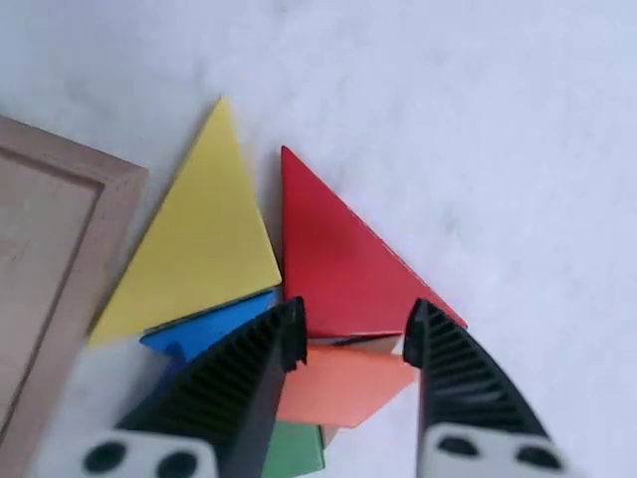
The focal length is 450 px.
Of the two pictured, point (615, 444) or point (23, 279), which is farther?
point (615, 444)

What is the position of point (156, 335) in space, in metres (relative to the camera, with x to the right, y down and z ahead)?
(-0.058, 0.032, 0.152)

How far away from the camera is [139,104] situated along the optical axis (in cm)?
16.3

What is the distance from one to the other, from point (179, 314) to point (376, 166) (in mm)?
90

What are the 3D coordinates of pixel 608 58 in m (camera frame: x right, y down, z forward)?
(0.116, -0.075, 0.187)

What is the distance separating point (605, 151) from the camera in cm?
18.6

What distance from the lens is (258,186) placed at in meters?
0.167

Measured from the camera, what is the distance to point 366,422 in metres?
0.170

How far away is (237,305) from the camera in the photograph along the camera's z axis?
0.155 metres

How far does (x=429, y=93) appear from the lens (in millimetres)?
177

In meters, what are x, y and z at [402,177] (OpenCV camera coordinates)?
(0.029, -0.024, 0.174)

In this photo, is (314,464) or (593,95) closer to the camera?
(314,464)

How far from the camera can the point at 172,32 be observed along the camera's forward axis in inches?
6.51

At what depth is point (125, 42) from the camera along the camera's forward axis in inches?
6.42

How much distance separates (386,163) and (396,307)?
5.5 centimetres

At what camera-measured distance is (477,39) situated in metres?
0.180

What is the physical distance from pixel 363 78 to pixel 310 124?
0.093 feet

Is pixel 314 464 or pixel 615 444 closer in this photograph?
pixel 314 464

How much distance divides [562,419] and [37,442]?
0.634 ft

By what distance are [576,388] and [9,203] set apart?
8.74 inches

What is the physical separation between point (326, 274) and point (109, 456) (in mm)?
101
